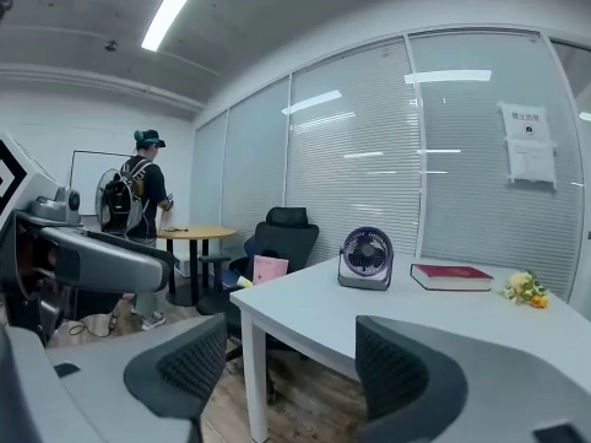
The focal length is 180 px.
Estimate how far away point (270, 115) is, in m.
1.793
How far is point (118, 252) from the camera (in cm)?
9.4
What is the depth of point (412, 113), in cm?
96.6
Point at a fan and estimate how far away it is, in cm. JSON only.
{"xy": [367, 258], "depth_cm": 54.0}
